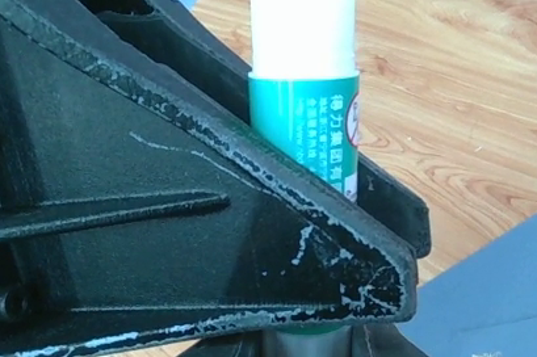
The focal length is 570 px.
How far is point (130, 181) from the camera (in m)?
0.094
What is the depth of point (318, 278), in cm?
9.3
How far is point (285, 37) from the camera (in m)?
0.091
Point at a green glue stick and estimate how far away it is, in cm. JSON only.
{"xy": [303, 78], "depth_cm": 9.2}
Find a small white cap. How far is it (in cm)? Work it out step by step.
Pixel: (303, 12)
Edge pixels: (250, 33), (354, 29)
Apparent size = sqrt((354 - 250)^2 + (33 - 29)^2) = 104 px
True size: about 1.7 cm
Depth = focal length * true size / apparent size = 570 * 1.7 / 104 = 9.3 cm
